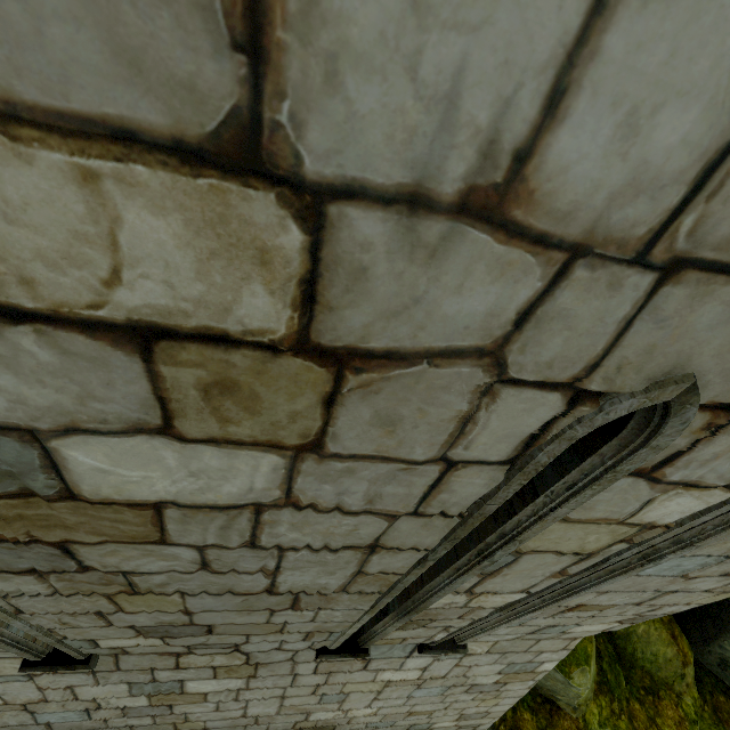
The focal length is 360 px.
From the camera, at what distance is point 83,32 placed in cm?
37

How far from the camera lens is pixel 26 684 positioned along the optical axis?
305 cm

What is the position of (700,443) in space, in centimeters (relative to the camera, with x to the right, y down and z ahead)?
(99, 23, 107)

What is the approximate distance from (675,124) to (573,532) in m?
1.54

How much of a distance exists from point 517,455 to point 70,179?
113 cm

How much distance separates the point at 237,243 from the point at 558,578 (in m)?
2.40

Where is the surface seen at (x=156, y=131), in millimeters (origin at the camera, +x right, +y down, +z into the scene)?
(-249, -279, 437)

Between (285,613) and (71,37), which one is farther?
(285,613)

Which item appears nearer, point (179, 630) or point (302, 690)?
point (179, 630)

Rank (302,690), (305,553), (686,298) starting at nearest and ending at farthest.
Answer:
(686,298) < (305,553) < (302,690)

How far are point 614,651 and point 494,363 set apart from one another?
11.7 meters

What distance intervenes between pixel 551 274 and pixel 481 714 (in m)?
7.42

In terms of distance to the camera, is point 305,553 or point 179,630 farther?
point 179,630

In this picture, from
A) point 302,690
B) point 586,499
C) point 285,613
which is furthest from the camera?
point 302,690

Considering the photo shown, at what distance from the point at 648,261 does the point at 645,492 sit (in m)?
1.03

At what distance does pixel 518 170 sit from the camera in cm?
50

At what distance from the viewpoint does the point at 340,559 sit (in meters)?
1.59

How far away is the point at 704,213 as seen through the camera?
0.56m

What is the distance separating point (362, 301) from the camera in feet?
2.07

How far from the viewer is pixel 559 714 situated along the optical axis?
7.28 meters

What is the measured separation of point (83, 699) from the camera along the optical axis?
3.38 m

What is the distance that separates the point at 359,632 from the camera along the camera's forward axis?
322cm

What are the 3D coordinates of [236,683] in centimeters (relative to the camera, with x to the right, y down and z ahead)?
(-126, 312, 357)
